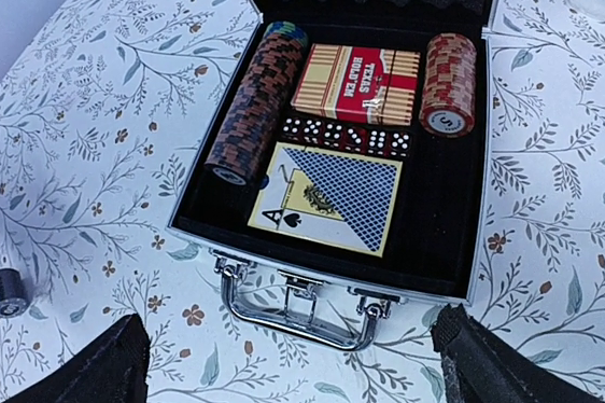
the metal handle @ (312,329) left-right relation to gripper:
Right
the metal handle @ (312,329) forward offset from the fingertips along the tool axis:
8 centimeters
